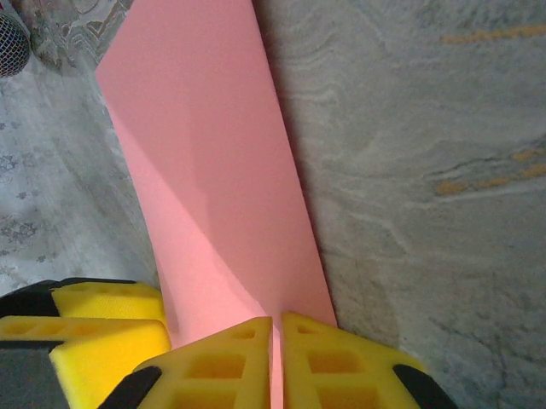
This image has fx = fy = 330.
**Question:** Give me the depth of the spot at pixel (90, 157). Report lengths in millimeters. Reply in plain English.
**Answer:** Along the camera's viewing axis, the spot at pixel (90, 157) is 211 mm out.

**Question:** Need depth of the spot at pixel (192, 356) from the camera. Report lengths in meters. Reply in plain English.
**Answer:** Measured from the camera, the spot at pixel (192, 356) is 0.069 m away.

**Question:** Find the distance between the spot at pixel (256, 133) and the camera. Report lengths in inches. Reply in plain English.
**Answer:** The distance between the lens and the spot at pixel (256, 133) is 3.3 in.

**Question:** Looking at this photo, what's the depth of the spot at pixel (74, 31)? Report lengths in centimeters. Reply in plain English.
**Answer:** The spot at pixel (74, 31) has a depth from the camera of 17.2 cm.

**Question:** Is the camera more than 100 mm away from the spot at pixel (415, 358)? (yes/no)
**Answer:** No.

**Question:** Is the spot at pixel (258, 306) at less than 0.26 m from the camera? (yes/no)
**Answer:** Yes.

